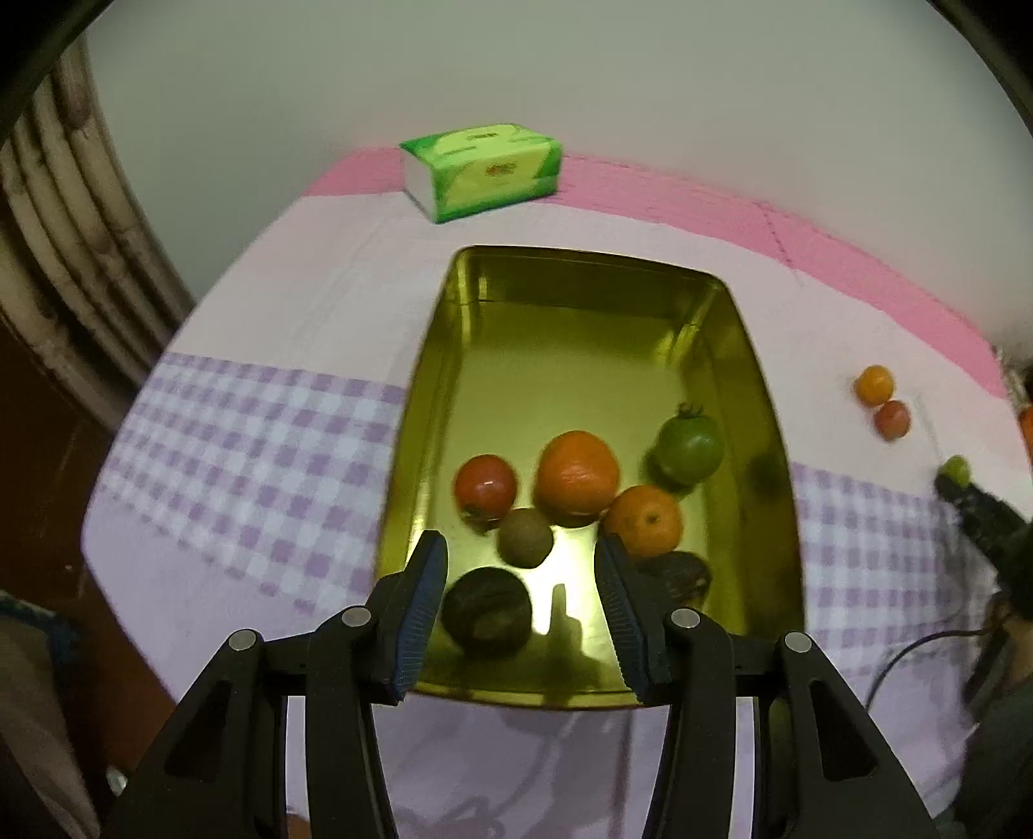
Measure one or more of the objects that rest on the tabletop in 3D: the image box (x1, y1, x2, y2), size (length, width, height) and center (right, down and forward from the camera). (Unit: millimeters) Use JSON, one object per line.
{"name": "small red tomato", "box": [453, 454, 517, 529], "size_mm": [27, 26, 27], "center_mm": [-14, 35, 181]}

